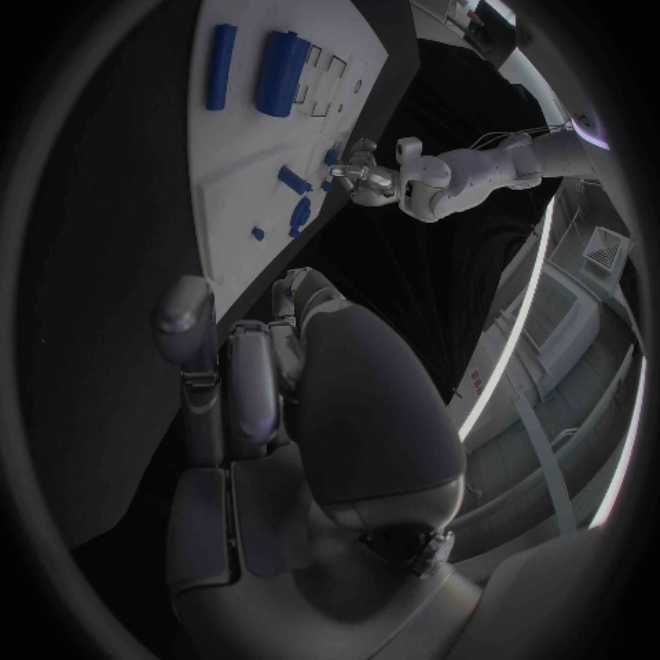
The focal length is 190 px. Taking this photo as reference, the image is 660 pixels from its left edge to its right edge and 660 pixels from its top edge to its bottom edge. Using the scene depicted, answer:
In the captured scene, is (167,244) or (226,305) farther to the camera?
(226,305)

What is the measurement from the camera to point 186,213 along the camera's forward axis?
0.437ft

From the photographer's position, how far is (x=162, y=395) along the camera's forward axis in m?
0.226

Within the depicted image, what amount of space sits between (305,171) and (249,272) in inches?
6.93

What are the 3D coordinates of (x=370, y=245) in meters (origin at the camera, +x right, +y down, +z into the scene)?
(0.211, -0.305, 0.798)

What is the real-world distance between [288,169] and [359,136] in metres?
0.347

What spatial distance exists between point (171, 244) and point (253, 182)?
0.098 meters

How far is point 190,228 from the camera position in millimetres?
149

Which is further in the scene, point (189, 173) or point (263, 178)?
point (263, 178)

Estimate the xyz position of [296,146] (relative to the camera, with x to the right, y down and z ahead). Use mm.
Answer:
(-38, -200, 206)

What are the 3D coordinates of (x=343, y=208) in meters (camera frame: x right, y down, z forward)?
(0.082, -0.415, 0.732)

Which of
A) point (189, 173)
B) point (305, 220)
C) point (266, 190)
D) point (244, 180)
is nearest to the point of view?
point (189, 173)

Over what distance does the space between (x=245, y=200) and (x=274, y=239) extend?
169 mm

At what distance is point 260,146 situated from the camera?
0.505 feet

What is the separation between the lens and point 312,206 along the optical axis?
43.2 cm

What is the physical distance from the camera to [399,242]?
79.0 centimetres

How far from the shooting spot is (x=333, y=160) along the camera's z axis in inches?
11.56

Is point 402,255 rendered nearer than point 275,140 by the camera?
No

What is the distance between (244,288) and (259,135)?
228 mm

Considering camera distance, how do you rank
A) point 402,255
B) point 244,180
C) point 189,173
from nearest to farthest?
point 189,173
point 244,180
point 402,255

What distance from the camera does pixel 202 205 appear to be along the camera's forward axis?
12.7 centimetres

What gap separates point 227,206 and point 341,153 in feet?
1.109

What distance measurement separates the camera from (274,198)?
0.224m
